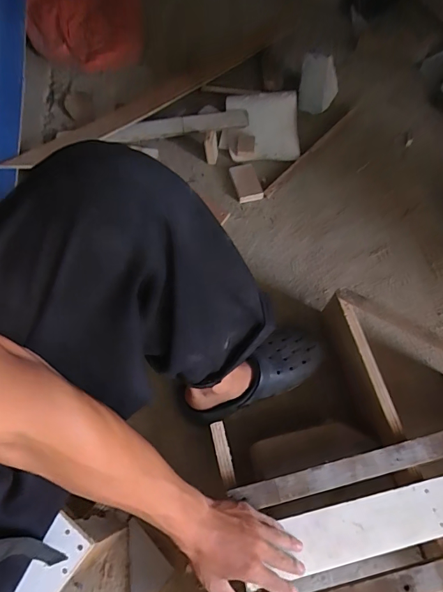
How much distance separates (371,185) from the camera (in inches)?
37.10

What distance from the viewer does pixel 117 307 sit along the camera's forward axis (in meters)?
0.28

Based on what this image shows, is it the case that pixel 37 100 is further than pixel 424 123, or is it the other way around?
pixel 424 123

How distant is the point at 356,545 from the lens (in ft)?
1.65

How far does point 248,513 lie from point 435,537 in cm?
25.6

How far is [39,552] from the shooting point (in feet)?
1.30

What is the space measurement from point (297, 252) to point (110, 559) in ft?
2.15

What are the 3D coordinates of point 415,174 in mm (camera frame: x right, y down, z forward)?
(485, -303, 969)

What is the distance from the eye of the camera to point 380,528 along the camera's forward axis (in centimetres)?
50.9

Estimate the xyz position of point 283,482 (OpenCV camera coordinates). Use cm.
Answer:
(8.4, 25.4, 52.9)

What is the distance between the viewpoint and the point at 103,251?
0.25m

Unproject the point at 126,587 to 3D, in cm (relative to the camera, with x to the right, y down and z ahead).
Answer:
(-14.5, 44.1, 58.9)

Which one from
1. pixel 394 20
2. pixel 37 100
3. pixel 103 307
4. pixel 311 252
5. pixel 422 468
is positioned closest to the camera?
pixel 103 307

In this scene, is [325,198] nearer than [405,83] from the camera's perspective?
Yes

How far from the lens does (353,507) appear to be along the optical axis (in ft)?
1.71

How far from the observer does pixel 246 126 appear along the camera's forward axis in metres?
0.99

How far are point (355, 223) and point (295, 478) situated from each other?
1.908 ft

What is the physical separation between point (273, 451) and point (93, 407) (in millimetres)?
398

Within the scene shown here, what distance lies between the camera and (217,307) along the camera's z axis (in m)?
0.42

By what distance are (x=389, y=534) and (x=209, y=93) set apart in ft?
3.35

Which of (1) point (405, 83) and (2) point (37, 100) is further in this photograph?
(1) point (405, 83)

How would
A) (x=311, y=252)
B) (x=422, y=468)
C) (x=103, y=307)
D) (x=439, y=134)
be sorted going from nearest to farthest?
(x=103, y=307) → (x=422, y=468) → (x=311, y=252) → (x=439, y=134)

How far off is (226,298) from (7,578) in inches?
13.36
